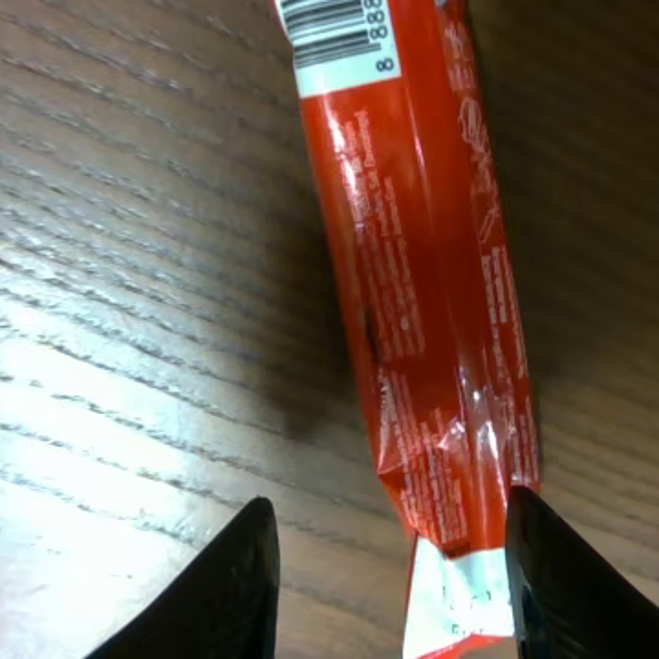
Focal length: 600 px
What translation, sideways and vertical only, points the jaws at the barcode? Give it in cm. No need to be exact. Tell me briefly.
1 centimetre left and 7 centimetres up, roughly.
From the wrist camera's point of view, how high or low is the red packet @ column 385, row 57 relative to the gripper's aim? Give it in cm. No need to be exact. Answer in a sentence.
Nudge it 7 centimetres up.
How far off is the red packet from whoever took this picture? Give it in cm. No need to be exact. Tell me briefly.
Estimated at 8 centimetres.
